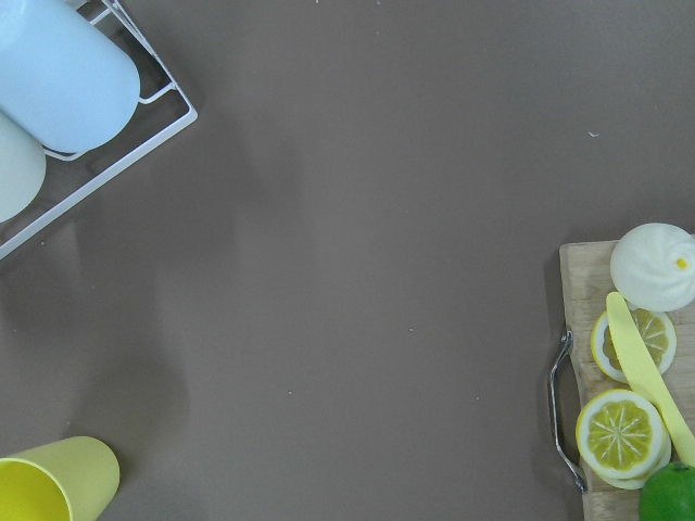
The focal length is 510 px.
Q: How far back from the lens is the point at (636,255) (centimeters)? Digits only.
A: 32.7
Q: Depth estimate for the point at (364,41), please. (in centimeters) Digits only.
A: 38.7
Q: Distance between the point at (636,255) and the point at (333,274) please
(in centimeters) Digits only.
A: 20.4
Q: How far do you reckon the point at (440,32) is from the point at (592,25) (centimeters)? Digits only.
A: 11.6
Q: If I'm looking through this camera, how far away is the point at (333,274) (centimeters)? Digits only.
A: 37.7
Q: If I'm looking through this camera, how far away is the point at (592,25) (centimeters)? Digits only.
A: 38.3
